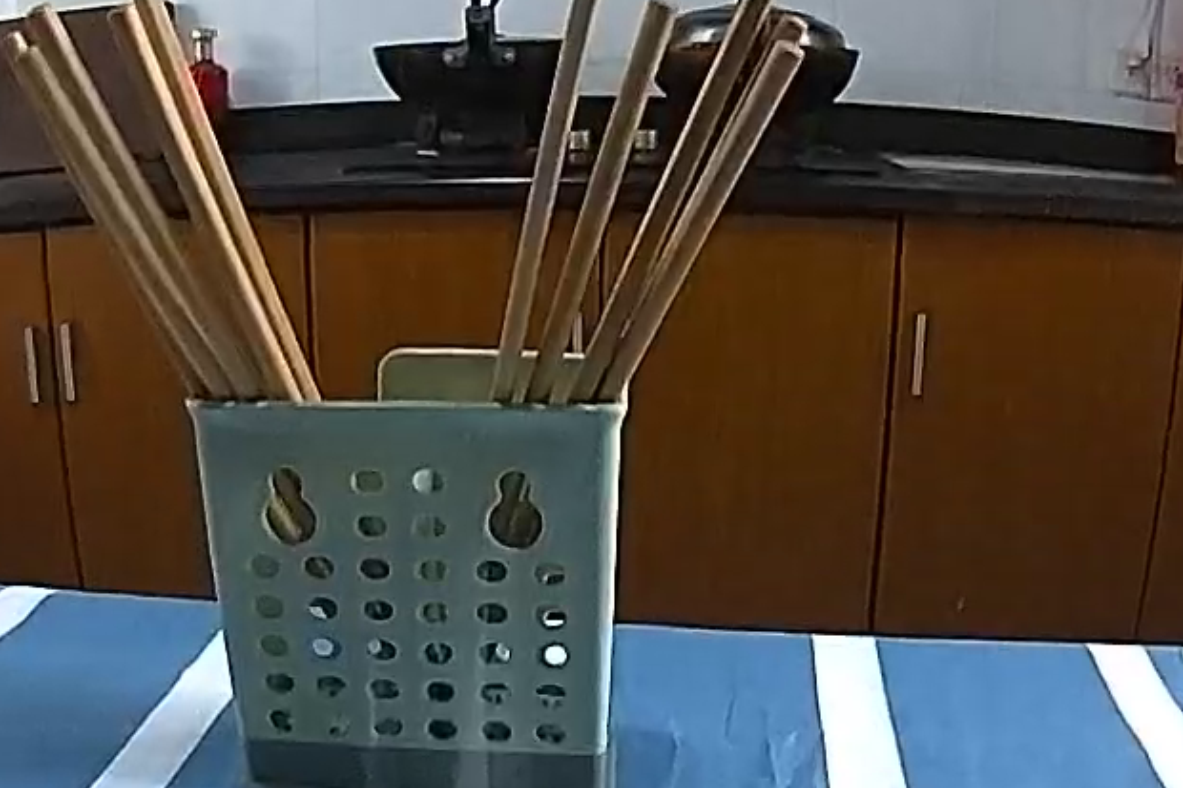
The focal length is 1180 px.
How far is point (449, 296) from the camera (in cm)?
149.0
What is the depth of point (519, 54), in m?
1.546
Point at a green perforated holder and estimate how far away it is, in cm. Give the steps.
Position in the image: (405, 556)
Edges: (214, 573), (612, 584)
Apparent size = sqrt((612 - 214)^2 + (584 - 573)^2) = 398 px
Real size: about 12.9 cm
Depth = focal length * real size / apparent size = 1180 * 12.9 / 398 = 38.2 cm
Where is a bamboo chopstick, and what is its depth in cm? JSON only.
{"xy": [733, 56], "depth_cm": 28.3}
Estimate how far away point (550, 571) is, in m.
0.366
